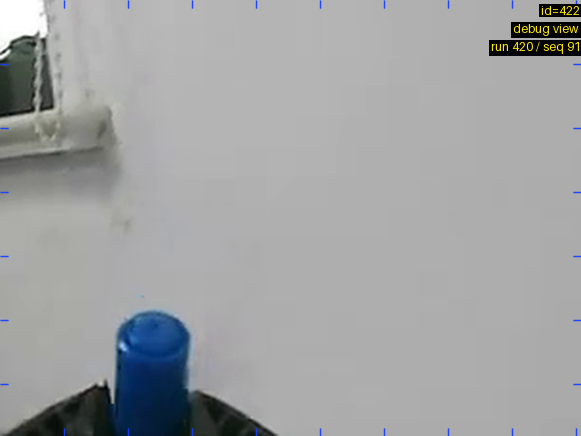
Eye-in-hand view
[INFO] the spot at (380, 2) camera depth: 18.3 inches
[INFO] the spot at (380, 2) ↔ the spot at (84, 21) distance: 9.6 inches
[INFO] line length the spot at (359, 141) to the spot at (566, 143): 4.4 inches
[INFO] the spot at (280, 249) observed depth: 20.9 inches
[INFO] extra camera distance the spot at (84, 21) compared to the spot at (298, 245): 3.4 inches
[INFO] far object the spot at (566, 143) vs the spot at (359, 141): The spot at (359, 141)
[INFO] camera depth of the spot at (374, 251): 19.3 inches
